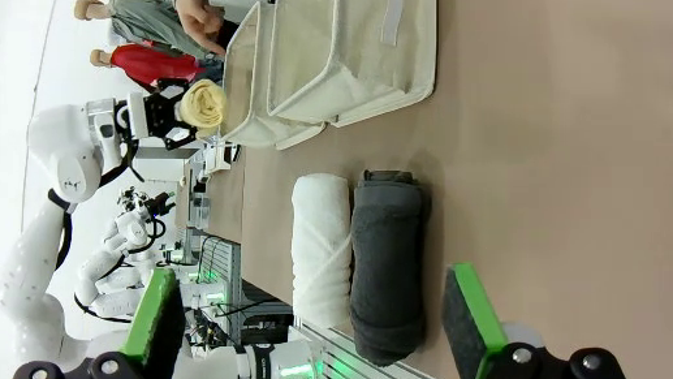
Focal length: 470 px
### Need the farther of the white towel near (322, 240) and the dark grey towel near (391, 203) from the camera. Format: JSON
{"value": "white towel"}

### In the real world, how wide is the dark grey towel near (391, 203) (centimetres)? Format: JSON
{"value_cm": 7.2}

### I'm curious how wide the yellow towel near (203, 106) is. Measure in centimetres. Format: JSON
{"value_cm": 8.8}

